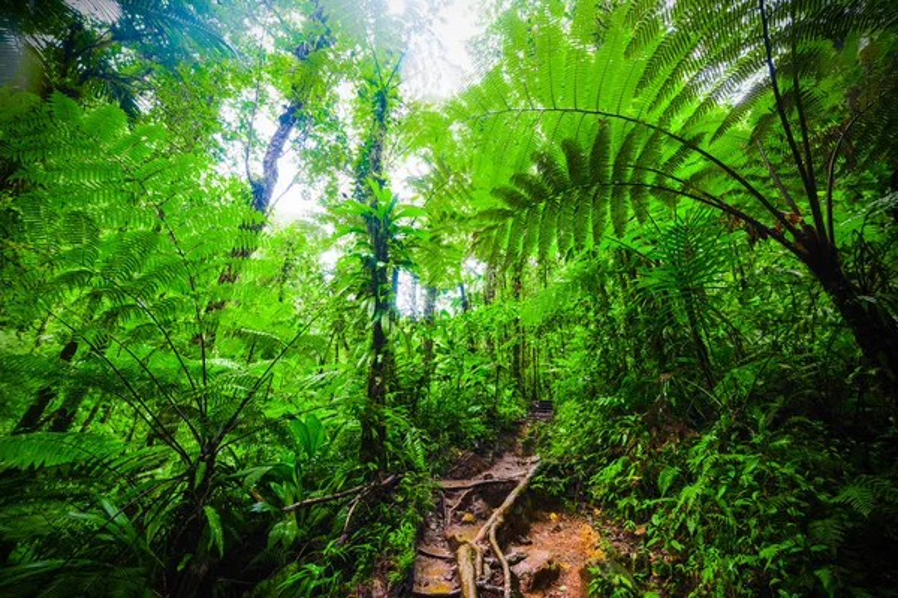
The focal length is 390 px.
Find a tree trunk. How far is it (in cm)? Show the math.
Location: (376, 289)
Edges: (376, 91), (379, 468)
Size in pixels = sqrt((379 - 376)^2 + (468 - 91)^2) = 377 px
True size ≈ 425.2 cm
Distance from the camera = focal length * true size / size in pixels = 390 * 425.2 / 377 = 439.9 cm
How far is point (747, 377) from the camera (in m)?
3.183
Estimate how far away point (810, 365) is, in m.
2.958
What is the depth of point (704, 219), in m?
3.605
